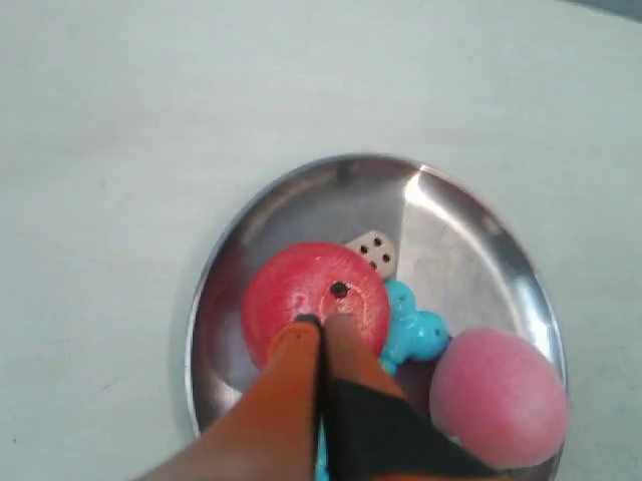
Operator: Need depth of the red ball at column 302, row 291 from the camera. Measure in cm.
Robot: 24.9 centimeters
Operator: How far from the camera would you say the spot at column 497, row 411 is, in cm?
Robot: 27.3 centimeters
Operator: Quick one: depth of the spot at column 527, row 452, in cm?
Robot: 26.5 centimeters
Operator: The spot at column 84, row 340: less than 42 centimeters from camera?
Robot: yes
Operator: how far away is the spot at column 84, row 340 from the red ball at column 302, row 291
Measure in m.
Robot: 0.122 meters
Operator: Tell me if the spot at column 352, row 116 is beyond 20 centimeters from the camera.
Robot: yes
